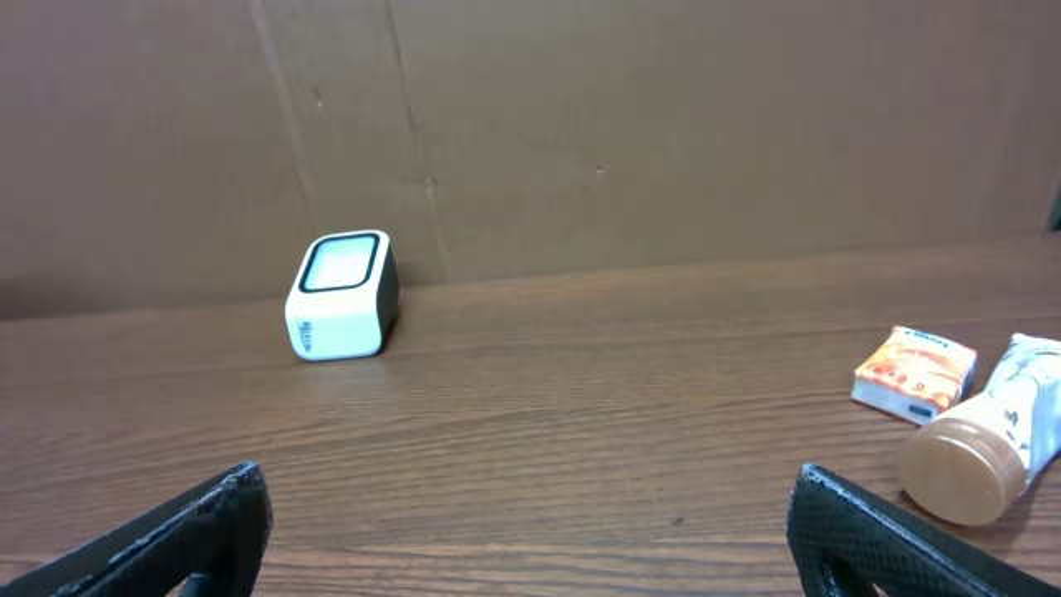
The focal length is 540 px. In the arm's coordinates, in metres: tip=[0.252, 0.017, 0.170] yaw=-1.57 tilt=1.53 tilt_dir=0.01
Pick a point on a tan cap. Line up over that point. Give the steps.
Tan cap: at (995, 440)
Spot straight below the gripper: below the image
Gap right in the image ≈ 0.216 m
Gap up in the image ≈ 0.138 m
Image right, in the arm's axes = (cos(yaw), sin(yaw)) = (cos(-1.57), sin(-1.57)) = (0.001, -1.000)
Image up, in the arm's axes = (-sin(yaw), cos(yaw)) = (1.000, 0.001)
Move = gap right × image right + gap up × image up = 0.216 × (0.001, -1.000) + 0.138 × (1.000, 0.001) = (0.138, -0.216) m
Goal = tip + move = (0.252, 0.017) + (0.138, -0.216) = (0.390, -0.199) m
Length of the move = √(0.138² + (-0.216)²) = 0.256 m
Already lined up (within 0.02 m)? 0.256 ≥ 0.02, so no
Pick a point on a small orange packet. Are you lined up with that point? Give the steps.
Small orange packet: at (912, 368)
Spot straight below the gripper: below the image
Gap right in the image ≈ 0.236 m
Gap up in the image ≈ 0.228 m
Image right, in the arm's axes = (cos(yaw), sin(yaw)) = (cos(-1.57), sin(-1.57)) = (0.001, -1.000)
Image up, in the arm's axes = (-sin(yaw), cos(yaw)) = (1.000, 0.001)
Move = gap right × image right + gap up × image up = 0.236 × (0.001, -1.000) + 0.228 × (1.000, 0.001) = (0.228, -0.236) m
Goal = tip + move = (0.252, 0.017) + (0.228, -0.236) = (0.480, -0.219) m
Length of the move = √(0.228² + (-0.236)²) = 0.328 m
Lined up (within 0.02 m)? 0.328 ≥ 0.02, so no
